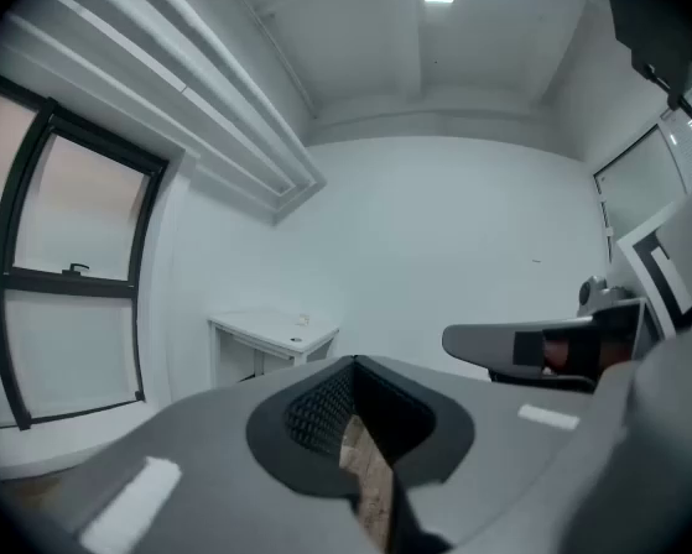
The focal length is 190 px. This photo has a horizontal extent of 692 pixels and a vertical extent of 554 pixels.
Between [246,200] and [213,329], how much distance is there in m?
1.055

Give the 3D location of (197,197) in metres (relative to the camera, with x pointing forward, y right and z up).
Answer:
(1.002, -0.989, 0.513)

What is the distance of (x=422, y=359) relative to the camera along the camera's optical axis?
1.268 m

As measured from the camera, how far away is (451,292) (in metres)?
1.245

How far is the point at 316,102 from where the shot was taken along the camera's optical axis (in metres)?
1.862

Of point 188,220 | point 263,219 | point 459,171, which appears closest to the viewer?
point 188,220

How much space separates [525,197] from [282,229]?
221.7 centimetres

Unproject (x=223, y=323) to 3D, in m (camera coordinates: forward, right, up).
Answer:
(1.128, -0.821, -0.315)

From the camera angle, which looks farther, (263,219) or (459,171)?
(263,219)

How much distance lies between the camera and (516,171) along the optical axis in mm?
1105

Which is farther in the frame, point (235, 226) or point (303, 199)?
point (303, 199)

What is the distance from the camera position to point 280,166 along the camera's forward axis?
137.8cm

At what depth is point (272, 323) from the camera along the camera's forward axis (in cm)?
130.3

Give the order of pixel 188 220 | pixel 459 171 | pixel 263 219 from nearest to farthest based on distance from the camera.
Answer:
pixel 188 220
pixel 459 171
pixel 263 219

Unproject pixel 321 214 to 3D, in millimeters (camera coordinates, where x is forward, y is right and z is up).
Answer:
(1640, -229, 568)

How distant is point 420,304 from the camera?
1.310 m

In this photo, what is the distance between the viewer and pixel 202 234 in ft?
3.577

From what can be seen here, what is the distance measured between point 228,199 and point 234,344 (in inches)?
46.46

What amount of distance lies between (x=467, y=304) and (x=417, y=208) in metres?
0.840

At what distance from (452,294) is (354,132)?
194.4 centimetres

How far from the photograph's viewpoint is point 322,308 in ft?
5.098

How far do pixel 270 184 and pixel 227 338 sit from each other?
57.14 inches

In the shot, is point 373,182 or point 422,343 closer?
point 422,343
